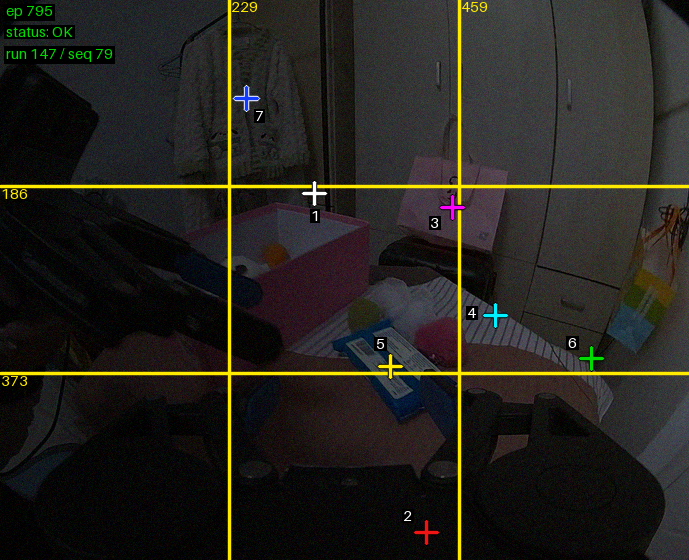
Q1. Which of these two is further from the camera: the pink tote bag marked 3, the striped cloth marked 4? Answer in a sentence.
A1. Comparing how far the pink tote bag marked 3 and the striped cloth marked 4 are from the camera, the farther is the pink tote bag.

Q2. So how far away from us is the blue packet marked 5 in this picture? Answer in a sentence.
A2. From where the picture was taken, the blue packet marked 5 is about 33 centimetres away.

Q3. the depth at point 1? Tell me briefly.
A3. Point 1 appears at a camera distance of 141 centimetres.

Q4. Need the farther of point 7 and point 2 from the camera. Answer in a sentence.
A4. Out of point 7 and point 2, the one further from the camera is point 7.

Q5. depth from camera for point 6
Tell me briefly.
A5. Point 6 lies at roughly 98 centimetres from the camera.

